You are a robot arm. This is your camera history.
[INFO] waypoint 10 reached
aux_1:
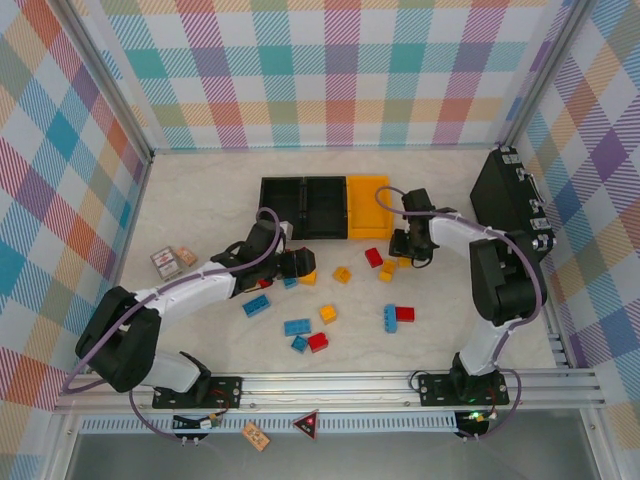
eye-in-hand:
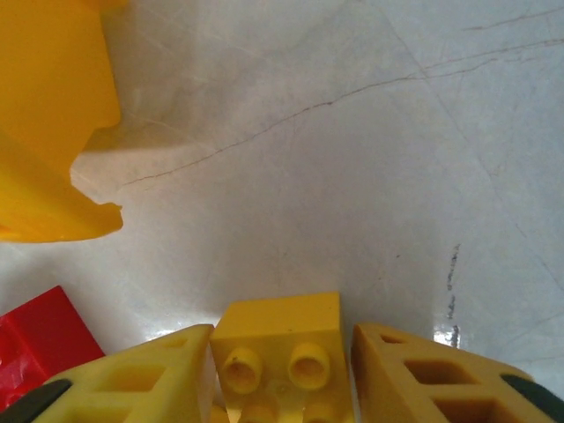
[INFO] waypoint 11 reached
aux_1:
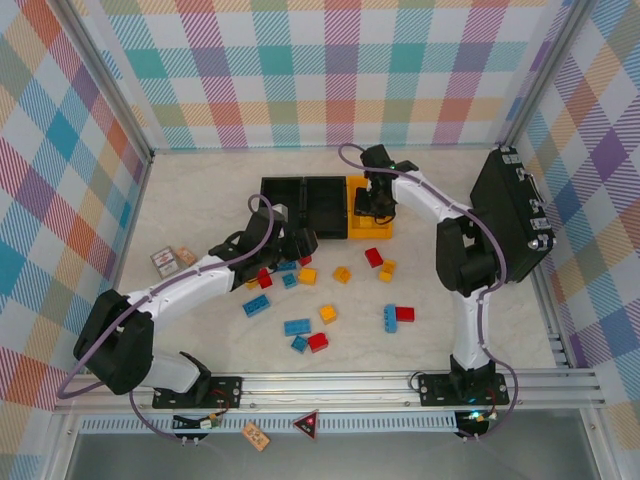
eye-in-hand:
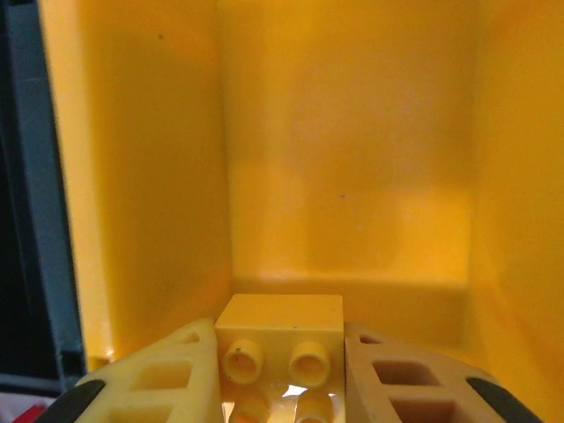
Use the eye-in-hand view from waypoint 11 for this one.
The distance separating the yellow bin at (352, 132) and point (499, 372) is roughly 9.9 cm.
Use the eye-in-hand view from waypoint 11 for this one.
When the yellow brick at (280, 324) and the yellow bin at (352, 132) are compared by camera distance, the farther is the yellow bin.
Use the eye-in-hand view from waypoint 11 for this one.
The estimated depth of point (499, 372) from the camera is 11.6 cm.
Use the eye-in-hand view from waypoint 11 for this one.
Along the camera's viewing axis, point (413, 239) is 13.7 cm out.
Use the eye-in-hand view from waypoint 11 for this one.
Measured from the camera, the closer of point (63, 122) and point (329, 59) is point (63, 122).
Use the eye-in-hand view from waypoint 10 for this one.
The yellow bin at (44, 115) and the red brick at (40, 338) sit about 6.9 cm from each other.
